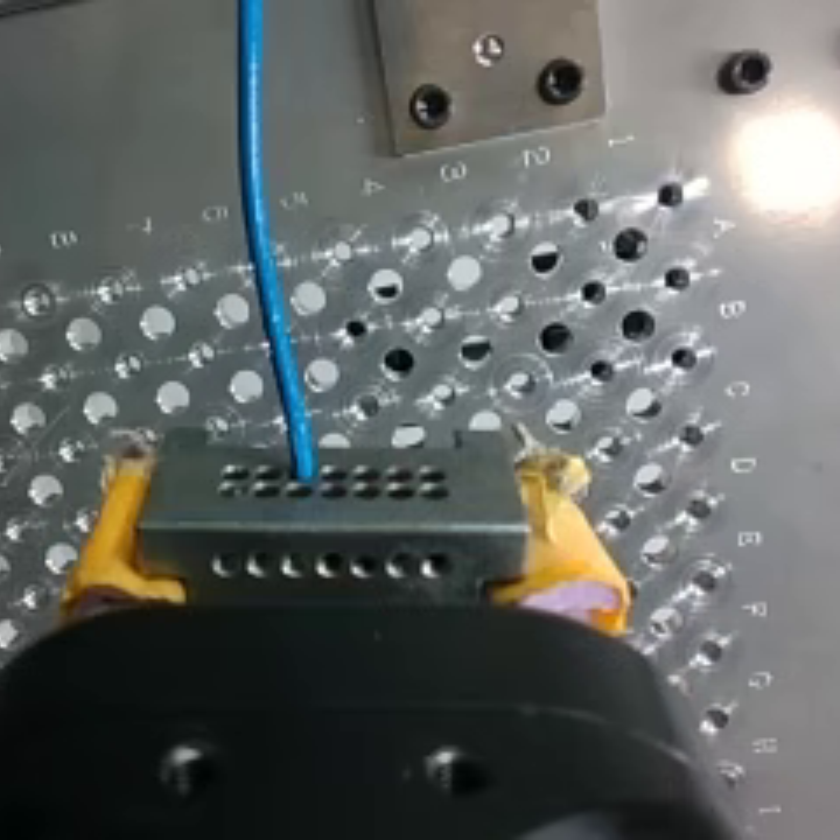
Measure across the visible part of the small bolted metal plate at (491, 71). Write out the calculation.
Actual size: about 5.2 cm
Opposite edges: (382, 79), (601, 59)
Size in pixels = sqrt((601 - 382)^2 + (79 - 59)^2) = 220 px
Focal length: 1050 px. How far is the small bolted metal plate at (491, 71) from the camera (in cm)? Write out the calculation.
Depth = focal length * actual size / size in pixels = 1050 * 5.2 / 220 = 24.8 cm
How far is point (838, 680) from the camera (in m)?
0.299
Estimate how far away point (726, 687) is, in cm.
30.0
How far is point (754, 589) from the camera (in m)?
0.295
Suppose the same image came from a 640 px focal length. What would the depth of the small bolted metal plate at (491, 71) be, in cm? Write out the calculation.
Depth = focal length * actual size / size in pixels = 640 * 5.2 / 220 = 15.1 cm
